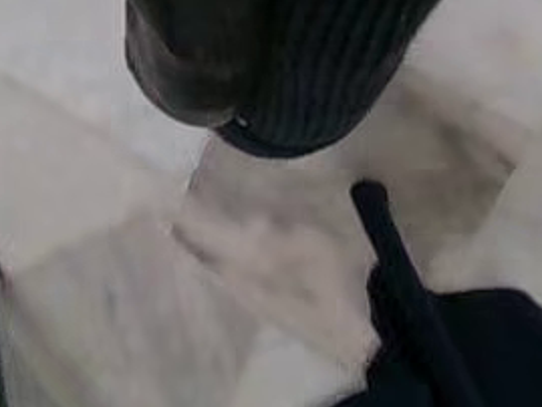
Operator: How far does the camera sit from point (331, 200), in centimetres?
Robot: ~83.9 centimetres.
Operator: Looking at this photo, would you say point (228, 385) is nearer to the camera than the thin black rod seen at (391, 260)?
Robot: Nope.
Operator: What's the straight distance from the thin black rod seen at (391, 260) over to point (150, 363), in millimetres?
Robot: ~395 millimetres.
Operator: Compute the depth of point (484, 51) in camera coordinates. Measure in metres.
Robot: ~0.757 metres.
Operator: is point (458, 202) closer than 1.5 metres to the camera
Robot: Yep.
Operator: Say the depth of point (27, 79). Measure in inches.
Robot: ~29.6 inches.
